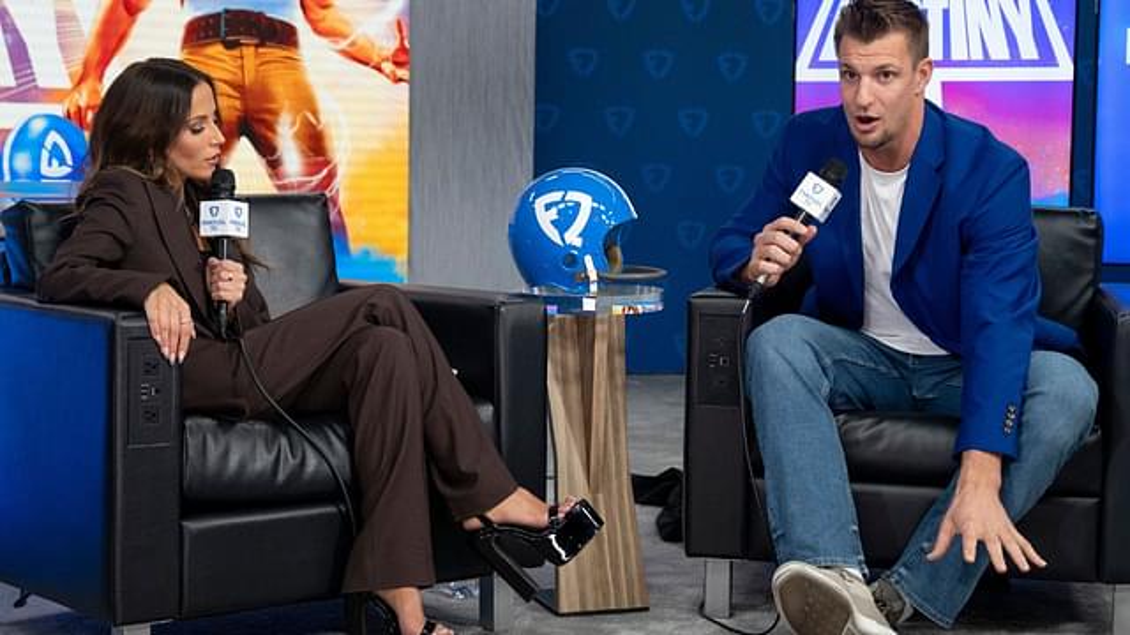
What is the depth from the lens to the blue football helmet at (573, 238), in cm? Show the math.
Edges: (510, 217), (637, 217)
True span across the view ≈ 23.2 cm
Apparent span = 637 − 510 = 127 px
Focal length ≈ 1780 px
Depth = focal length × true span / apparent span = 1780 × 23.2 / 127 = 325.2 cm
